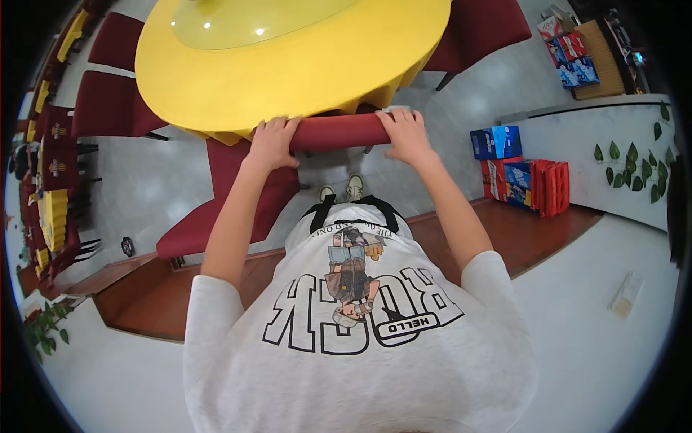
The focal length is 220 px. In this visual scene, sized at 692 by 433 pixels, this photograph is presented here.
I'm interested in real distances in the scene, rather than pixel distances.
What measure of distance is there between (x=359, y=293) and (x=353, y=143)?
13.96 inches

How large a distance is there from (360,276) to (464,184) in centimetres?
156.1

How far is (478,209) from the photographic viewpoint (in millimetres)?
1424

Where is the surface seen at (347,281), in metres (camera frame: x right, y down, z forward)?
(-0.001, 0.087, 0.273)

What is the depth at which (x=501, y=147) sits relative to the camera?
1.18 m

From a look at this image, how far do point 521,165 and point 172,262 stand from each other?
270.1 cm

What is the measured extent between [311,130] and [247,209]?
0.746 feet

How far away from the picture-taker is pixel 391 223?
51.6 cm

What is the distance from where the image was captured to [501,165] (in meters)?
1.23

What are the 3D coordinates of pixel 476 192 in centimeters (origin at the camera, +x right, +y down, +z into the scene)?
(102.1, -15.8, 153.6)

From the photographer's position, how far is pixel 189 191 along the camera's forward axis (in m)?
1.35

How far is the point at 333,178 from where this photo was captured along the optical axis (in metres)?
1.44

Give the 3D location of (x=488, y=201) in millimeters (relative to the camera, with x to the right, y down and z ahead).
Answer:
(1055, -86, 1423)

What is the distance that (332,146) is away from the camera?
19.44 inches

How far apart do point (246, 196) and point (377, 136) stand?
327 millimetres

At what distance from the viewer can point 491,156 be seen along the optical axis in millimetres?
1271

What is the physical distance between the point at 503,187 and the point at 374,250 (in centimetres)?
139.6

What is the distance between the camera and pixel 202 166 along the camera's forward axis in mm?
1337
